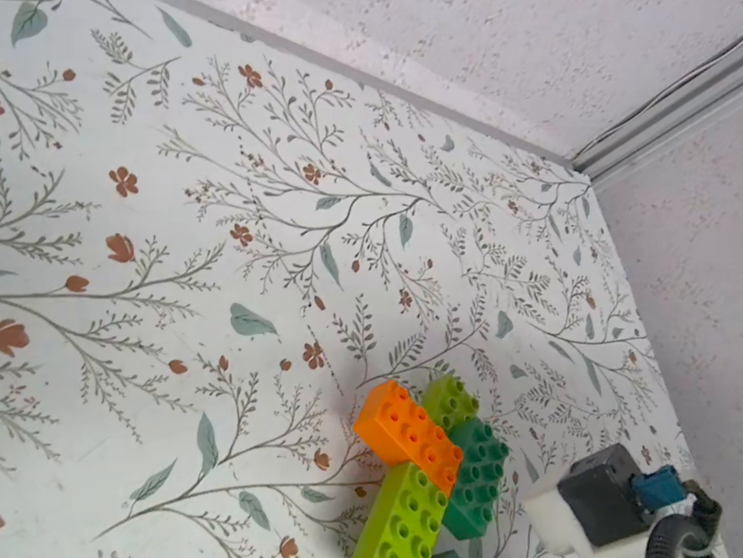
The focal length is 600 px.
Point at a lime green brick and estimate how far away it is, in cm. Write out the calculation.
Location: (396, 545)
Endpoints: (366, 522), (433, 546)
Apparent size = √((433 − 366)² + (546 − 522)²) = 71 px
Physical size ≈ 3.9 cm
Distance from the camera = focal length × physical size / apparent size = 600 × 3.9 / 71 = 33.0 cm
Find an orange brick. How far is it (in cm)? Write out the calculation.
Location: (396, 426)
Endpoints: (367, 398), (453, 485)
Apparent size = √((453 − 367)² + (485 − 398)²) = 122 px
Physical size ≈ 7.0 cm
Distance from the camera = focal length × physical size / apparent size = 600 × 7.0 / 122 = 34.4 cm
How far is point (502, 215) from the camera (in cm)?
58.2
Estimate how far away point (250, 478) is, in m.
0.312
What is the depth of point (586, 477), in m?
0.273
